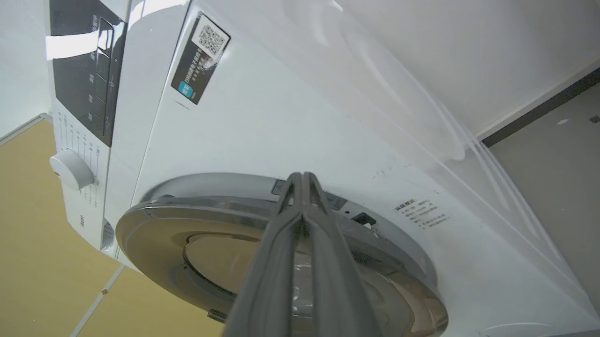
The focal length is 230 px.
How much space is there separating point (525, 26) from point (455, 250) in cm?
58.8

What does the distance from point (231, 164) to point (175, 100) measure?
7.6 cm

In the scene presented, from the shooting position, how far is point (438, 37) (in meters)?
0.540

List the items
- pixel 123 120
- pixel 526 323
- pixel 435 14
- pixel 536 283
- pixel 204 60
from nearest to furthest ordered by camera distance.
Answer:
pixel 204 60 → pixel 123 120 → pixel 536 283 → pixel 526 323 → pixel 435 14

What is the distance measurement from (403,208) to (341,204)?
5.9 cm

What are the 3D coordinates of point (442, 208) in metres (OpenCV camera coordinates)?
(0.137, 0.041, 0.217)

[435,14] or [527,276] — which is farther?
[435,14]

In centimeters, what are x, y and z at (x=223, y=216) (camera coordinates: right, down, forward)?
(-6.7, 4.5, 20.9)

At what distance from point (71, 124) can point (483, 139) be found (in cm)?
92.0

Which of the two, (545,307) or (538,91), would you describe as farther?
(538,91)

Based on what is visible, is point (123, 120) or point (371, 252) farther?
point (123, 120)

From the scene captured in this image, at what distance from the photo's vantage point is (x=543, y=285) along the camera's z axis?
28.2cm

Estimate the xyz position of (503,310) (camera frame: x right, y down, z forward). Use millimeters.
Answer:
(315, 222, 336)

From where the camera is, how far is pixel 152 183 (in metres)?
0.283

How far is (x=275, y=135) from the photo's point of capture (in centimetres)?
20.1

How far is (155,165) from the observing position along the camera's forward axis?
0.263m

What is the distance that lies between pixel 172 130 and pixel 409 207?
0.795ft

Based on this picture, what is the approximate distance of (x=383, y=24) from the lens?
1.773ft

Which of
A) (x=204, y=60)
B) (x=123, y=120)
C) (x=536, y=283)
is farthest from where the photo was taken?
(x=536, y=283)

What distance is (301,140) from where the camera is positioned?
0.650ft

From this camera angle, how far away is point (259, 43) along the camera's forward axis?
159mm

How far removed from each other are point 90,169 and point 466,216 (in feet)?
1.506

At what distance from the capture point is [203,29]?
6.27 inches
